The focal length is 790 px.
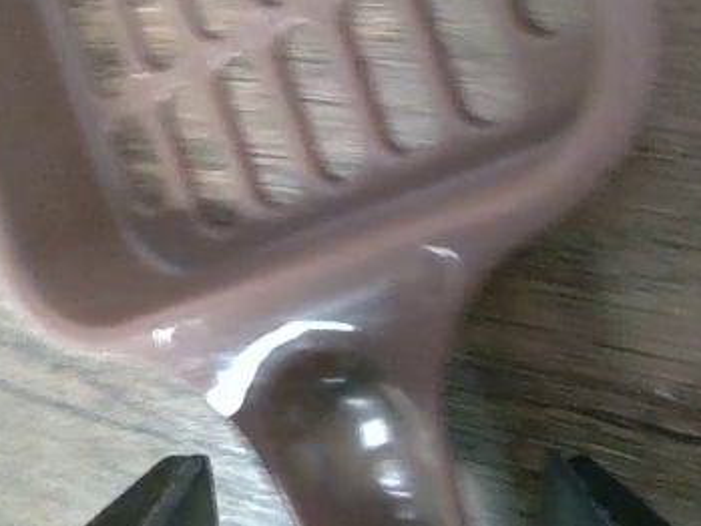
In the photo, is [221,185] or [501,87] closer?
[501,87]

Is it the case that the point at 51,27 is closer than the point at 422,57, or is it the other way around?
the point at 422,57

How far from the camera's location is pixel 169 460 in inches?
3.47

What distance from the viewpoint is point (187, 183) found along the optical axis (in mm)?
115

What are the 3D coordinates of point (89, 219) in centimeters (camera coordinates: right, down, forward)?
(-3.8, -0.6, 11.5)

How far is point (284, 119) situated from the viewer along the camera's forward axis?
10.5 cm

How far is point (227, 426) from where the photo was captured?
0.401 ft

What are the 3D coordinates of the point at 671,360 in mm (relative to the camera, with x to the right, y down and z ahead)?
(37, 11, 89)

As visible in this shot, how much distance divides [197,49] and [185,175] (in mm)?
18

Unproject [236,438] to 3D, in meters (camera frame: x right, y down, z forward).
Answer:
(-0.017, 0.027, 0.122)

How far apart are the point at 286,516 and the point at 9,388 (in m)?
0.06

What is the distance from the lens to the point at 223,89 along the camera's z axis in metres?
0.11

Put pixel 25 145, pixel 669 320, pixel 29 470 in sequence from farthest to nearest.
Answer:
pixel 29 470 → pixel 25 145 → pixel 669 320

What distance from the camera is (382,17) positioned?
0.313 feet

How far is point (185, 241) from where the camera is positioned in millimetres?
116

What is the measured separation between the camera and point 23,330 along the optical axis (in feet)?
0.46

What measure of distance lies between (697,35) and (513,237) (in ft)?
0.10

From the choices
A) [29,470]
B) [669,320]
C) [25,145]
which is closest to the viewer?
[669,320]

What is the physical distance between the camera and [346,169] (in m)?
0.10

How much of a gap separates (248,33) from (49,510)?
9.6 cm

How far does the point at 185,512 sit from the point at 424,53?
0.195ft

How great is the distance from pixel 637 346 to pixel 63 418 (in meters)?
0.10
